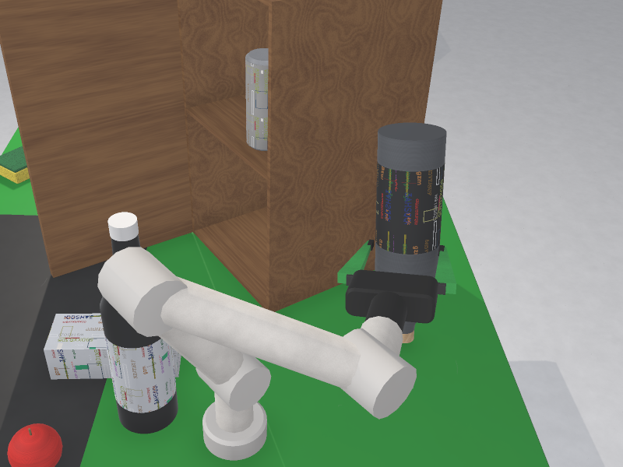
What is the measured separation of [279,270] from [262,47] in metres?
0.363

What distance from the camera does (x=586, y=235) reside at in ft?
8.953

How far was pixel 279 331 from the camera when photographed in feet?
2.158

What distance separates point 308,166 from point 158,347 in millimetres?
321

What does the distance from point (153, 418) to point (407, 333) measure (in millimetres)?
373

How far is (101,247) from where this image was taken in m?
1.146

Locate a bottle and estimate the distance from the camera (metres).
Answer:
(137, 355), 0.808 metres

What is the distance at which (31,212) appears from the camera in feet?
4.183

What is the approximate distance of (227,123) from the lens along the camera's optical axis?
1.065 metres

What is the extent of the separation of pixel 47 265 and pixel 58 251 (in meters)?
0.065

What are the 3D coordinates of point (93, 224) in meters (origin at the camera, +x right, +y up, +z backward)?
(-0.345, 0.014, -1.114)

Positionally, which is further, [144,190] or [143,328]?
[144,190]

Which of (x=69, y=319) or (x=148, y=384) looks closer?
(x=148, y=384)

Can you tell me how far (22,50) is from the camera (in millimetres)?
918

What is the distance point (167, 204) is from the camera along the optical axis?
1.178 m

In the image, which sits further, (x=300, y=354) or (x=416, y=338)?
(x=416, y=338)

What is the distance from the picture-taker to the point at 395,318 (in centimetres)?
74.9

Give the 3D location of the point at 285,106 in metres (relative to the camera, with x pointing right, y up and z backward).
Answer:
(-0.033, 0.161, -0.890)
